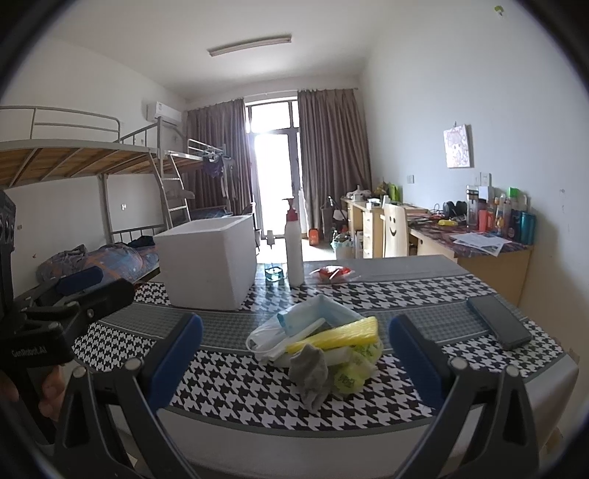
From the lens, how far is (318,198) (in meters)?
3.815

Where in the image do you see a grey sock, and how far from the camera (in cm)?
(311, 372), 20.0 cm

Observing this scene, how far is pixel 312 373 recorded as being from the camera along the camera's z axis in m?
0.198

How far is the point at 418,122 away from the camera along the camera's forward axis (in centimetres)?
165.8

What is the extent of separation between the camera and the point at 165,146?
312.8 cm

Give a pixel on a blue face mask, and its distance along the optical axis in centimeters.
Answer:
(313, 313), 34.1 centimeters

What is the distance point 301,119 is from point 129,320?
3971mm

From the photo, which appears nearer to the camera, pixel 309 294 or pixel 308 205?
pixel 309 294

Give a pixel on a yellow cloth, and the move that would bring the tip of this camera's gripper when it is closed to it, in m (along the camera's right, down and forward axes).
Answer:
[342,334], offset (0.055, 0.061, 0.121)

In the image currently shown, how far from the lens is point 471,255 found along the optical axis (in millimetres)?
610

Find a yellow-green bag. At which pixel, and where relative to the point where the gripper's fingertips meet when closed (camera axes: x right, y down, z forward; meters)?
(353,372), offset (0.062, 0.094, 0.083)

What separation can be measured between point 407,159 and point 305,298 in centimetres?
229.4

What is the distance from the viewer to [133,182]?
2.457 meters

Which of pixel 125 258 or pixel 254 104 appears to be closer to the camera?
pixel 125 258

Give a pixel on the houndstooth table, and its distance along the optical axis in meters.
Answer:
[239, 387], 0.235 meters

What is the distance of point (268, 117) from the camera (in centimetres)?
365.2

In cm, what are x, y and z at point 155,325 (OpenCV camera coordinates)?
(-27.1, 14.5, 36.1)

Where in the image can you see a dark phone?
[499,321]

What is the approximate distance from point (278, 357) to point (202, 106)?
470.9cm

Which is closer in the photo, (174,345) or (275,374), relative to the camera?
(174,345)

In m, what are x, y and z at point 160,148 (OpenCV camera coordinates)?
(-1.310, -0.998, 1.743)

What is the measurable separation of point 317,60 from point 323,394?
13.416ft

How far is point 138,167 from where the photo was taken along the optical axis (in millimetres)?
2186
